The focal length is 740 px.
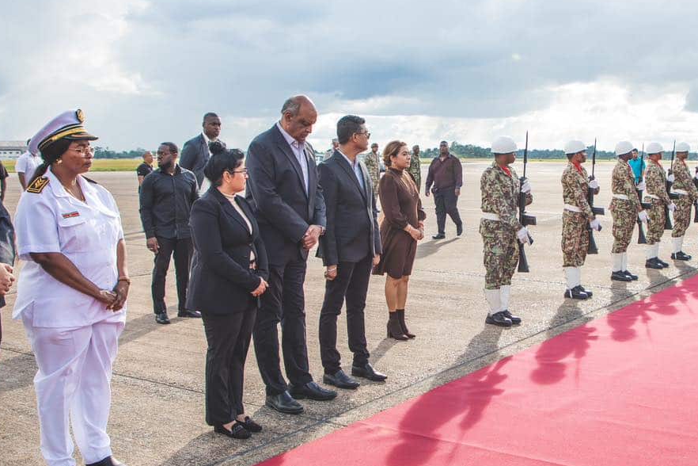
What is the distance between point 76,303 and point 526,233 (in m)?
5.37

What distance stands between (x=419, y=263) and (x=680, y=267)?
13.9 feet

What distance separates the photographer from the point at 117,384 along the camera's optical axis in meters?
5.76

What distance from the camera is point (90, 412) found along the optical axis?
414cm

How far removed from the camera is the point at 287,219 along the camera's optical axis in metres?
5.00

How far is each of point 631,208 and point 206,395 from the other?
7.72m

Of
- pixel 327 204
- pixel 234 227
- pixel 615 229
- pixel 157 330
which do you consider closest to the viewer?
pixel 234 227

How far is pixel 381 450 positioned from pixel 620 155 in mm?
8142

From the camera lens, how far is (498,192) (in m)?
7.83

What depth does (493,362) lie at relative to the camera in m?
6.20

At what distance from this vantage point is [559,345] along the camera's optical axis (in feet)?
22.2

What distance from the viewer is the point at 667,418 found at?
474 cm

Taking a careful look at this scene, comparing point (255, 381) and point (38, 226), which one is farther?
point (255, 381)

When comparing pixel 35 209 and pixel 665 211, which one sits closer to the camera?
pixel 35 209

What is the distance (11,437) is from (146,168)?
16.1 feet

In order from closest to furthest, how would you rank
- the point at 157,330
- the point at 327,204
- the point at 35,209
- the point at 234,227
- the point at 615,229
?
the point at 35,209
the point at 234,227
the point at 327,204
the point at 157,330
the point at 615,229

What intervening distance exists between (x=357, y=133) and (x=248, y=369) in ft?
6.92

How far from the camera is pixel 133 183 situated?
42.4 meters

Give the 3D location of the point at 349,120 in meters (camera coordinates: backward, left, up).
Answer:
(-5.70, -0.01, 0.86)

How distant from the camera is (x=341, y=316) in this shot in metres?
8.24

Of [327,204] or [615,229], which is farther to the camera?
[615,229]

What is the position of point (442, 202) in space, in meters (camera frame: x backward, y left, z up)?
(-15.27, -1.96, 0.63)

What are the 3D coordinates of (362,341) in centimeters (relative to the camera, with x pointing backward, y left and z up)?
(-592, -12, -88)
